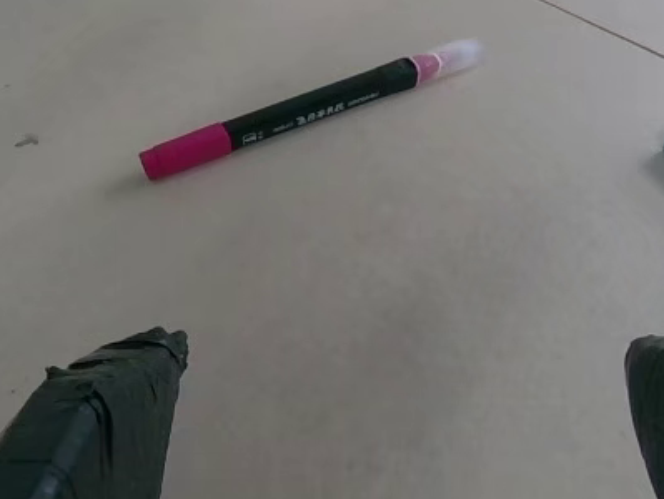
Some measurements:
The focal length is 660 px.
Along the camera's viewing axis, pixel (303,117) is 10.2 in out.
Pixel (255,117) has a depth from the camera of 9.9 in.
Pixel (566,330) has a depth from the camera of 8.2 in.
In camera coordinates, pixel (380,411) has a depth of 7.3 in.
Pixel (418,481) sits 6.8 in from the camera.
